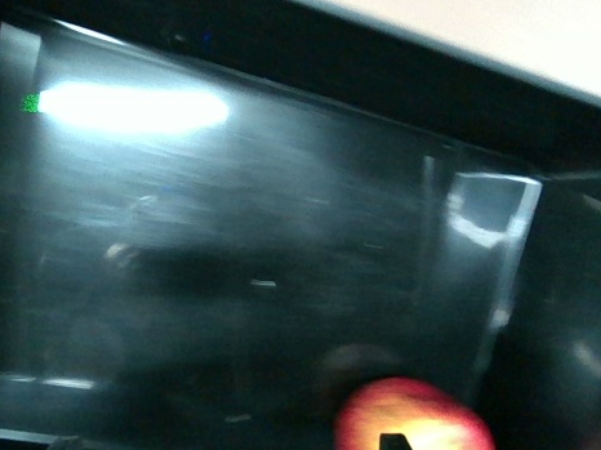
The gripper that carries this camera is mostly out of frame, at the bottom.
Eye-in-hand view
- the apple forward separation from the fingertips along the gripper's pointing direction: 8.2 centimeters
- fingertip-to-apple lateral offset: 10.3 centimeters to the right
